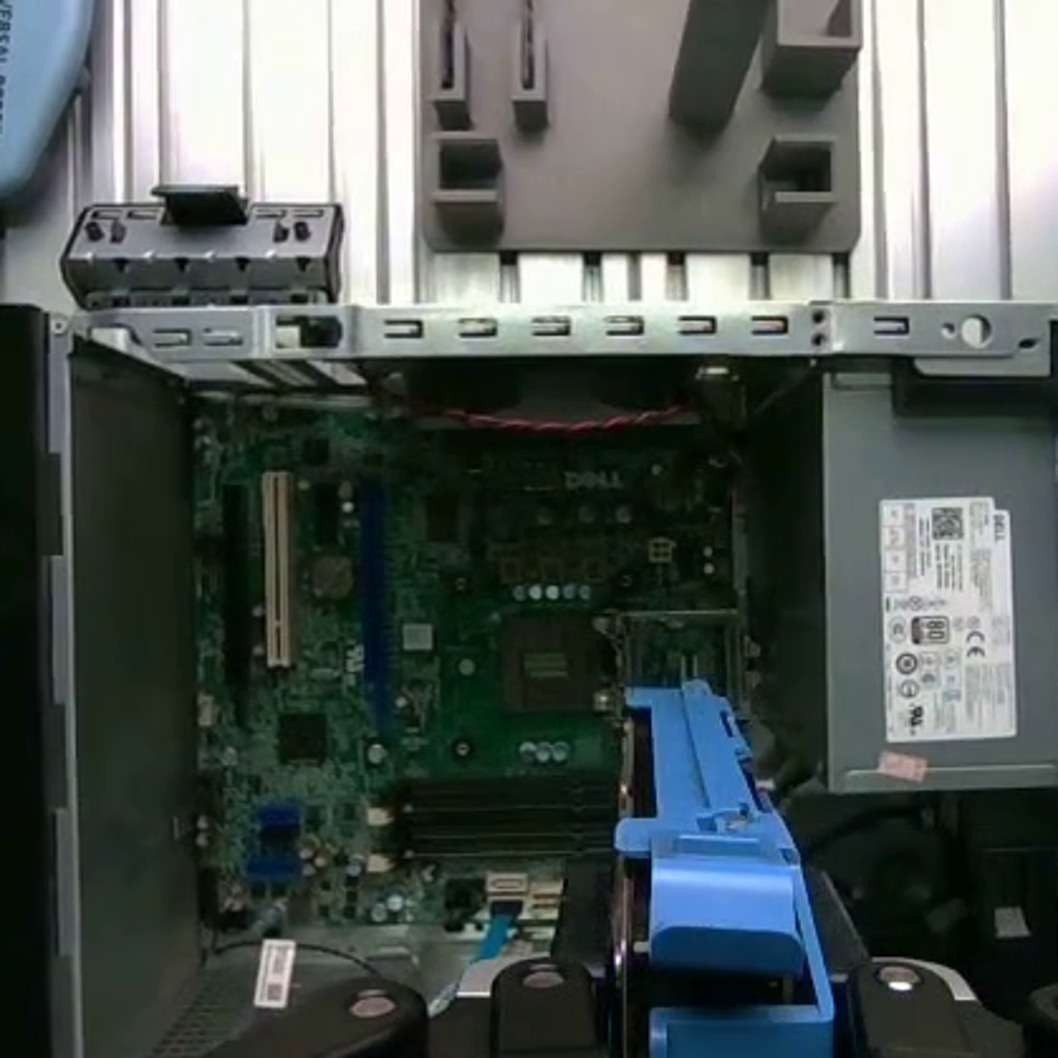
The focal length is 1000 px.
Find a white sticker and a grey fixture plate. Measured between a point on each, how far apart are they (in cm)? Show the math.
White sticker: at (948, 619), depth: about 31.9 cm
Grey fixture plate: at (647, 71), depth: about 46.7 cm
Offset across the image: about 26.1 cm
Depth offset = 46.7 - 31.9 = 14.8 cm
Total distance = sqrt(offset across the image^2 + depth offset^2) = sqrt(26.1^2 + 14.8^2) = 30.0 cm
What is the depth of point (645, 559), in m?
0.456
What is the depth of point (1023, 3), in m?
0.484
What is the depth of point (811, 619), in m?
0.339
